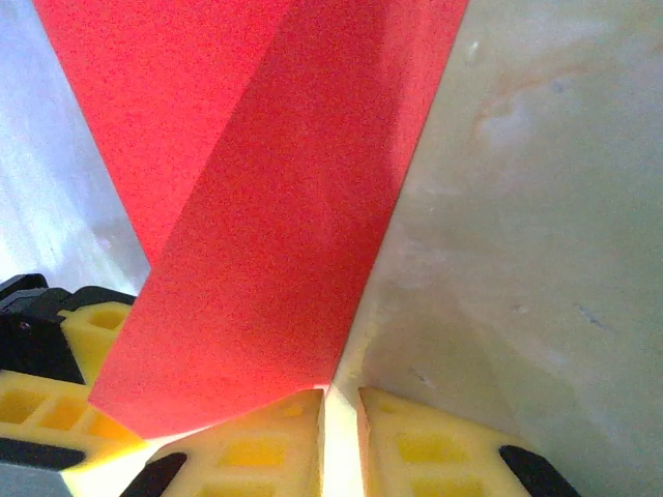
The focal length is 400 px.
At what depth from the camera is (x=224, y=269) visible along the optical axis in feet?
0.263

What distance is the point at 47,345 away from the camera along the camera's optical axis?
0.450ft

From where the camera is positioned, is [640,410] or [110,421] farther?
[110,421]

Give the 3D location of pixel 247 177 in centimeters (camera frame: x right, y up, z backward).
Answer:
(-1.5, 1.3, -7.1)

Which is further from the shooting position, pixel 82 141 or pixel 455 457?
pixel 82 141

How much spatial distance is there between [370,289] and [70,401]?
0.091 meters

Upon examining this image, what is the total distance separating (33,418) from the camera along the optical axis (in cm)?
10.1

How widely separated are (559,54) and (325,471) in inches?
4.69

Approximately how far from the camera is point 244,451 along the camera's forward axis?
7.1 cm

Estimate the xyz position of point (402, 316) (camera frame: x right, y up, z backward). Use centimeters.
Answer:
(1.3, -1.3, -7.5)

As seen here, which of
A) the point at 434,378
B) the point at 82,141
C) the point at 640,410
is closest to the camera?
the point at 640,410

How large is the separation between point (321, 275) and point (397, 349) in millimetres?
21

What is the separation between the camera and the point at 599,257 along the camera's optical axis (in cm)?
4.8

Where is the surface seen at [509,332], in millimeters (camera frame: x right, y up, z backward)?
(26, -13, -60)

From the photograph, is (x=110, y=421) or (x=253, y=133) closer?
(x=253, y=133)

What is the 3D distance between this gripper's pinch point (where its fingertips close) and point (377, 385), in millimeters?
11

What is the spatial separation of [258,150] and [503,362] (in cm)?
5.3

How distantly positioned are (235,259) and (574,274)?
57mm

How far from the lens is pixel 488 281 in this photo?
0.197 ft

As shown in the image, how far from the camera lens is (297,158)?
6.9 cm

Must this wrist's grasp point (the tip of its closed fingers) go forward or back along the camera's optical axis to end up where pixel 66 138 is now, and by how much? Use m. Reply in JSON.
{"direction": "forward", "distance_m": 0.112}

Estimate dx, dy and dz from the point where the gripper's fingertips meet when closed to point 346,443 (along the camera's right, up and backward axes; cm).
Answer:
(0.1, -1.5, -1.2)

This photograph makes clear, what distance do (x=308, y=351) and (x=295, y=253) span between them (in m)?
0.027

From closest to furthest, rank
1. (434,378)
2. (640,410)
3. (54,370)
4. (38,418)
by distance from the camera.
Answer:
1. (640,410)
2. (434,378)
3. (38,418)
4. (54,370)

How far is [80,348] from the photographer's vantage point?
0.452 ft

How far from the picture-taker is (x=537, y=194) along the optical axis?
0.051 m

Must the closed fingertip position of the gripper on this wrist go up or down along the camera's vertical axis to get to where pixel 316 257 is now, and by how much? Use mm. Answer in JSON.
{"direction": "up", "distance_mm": 35}
